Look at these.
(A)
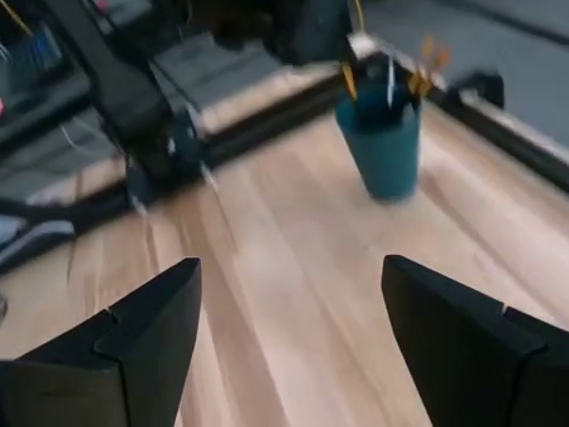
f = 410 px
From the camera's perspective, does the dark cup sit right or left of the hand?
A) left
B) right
B)
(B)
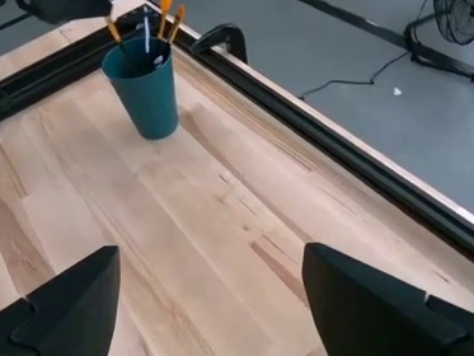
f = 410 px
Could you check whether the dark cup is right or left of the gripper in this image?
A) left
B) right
A)
